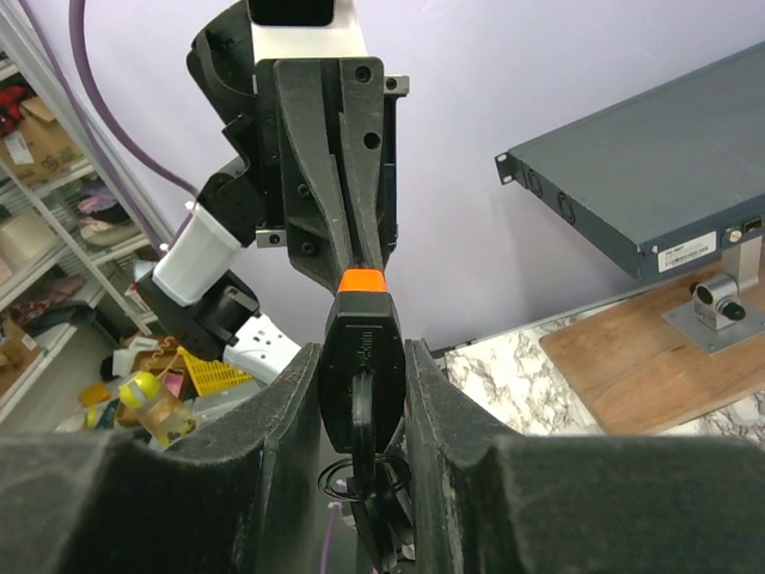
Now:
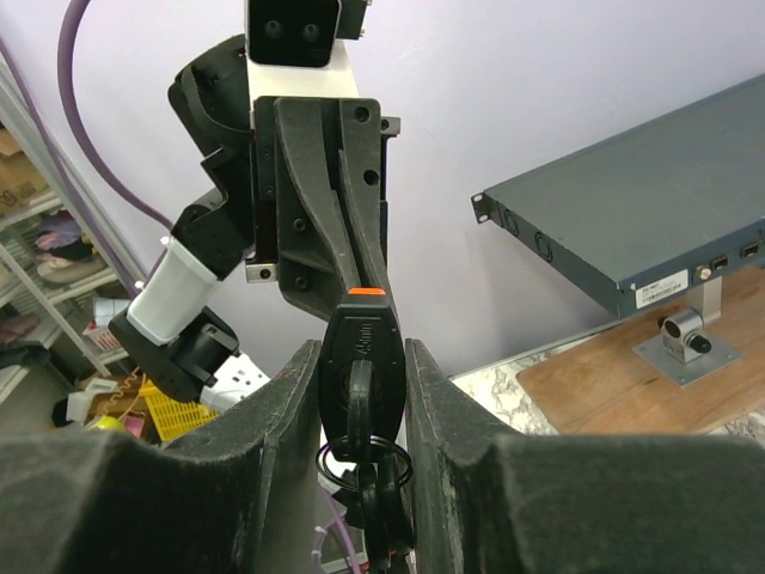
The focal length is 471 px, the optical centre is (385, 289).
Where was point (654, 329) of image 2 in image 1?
[685, 295]
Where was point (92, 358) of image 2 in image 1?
[134, 317]
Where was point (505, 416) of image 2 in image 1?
[525, 381]
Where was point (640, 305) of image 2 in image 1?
[662, 269]
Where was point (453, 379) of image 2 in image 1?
[474, 346]
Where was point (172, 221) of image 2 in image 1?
[197, 188]
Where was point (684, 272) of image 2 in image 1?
[712, 234]
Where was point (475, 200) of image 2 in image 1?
[499, 160]
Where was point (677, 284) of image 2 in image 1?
[703, 246]
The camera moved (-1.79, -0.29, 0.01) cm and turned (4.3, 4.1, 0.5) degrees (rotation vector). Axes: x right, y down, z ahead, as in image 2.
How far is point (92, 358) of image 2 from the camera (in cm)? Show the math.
In image 1: (134, 317)
Lens distortion: small
Without the rotation = (134, 317) rotated by (-4.3, -4.1, -0.5) degrees = (87, 357)
Parallax in x = 87 - 92 = -5 px, too small to triangulate
Depth by eye: about 229.3 cm
